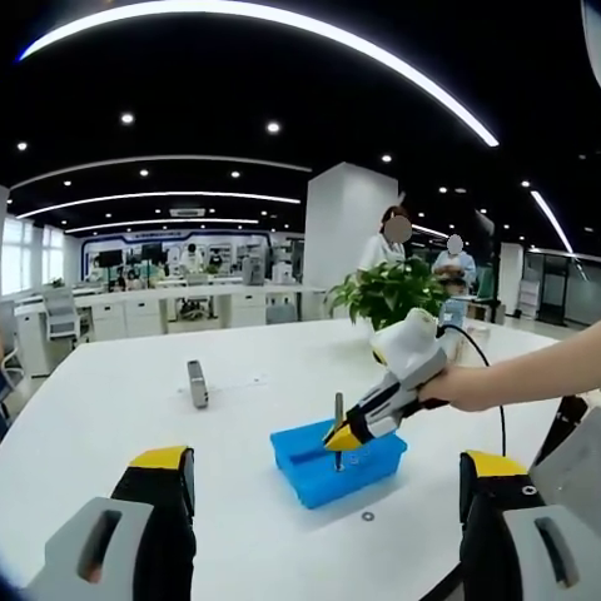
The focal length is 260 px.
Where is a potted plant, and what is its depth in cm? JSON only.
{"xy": [381, 294], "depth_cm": 77.4}
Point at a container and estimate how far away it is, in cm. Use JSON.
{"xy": [306, 462], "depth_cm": 36.2}
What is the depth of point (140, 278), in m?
4.132
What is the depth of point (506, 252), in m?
4.867
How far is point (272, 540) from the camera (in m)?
0.219
